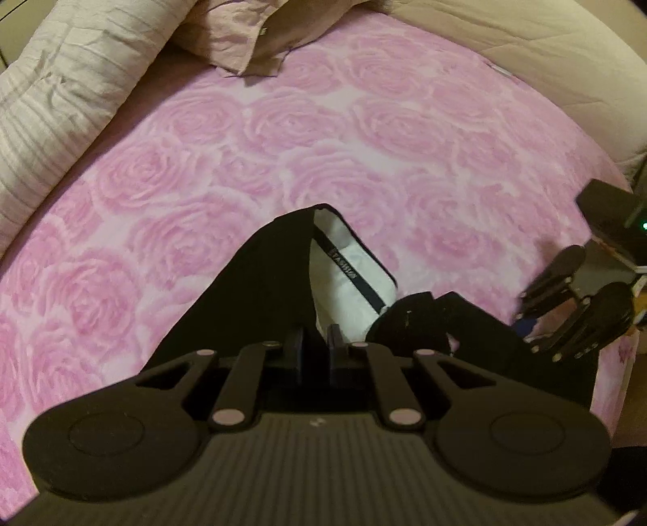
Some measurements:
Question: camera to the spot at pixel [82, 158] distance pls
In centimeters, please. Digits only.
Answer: 29.6

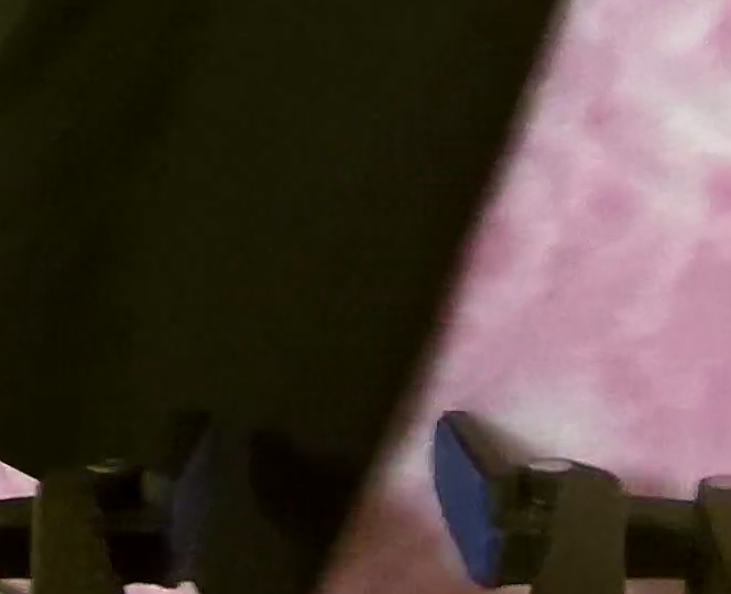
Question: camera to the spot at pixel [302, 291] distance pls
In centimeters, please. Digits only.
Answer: 16.0

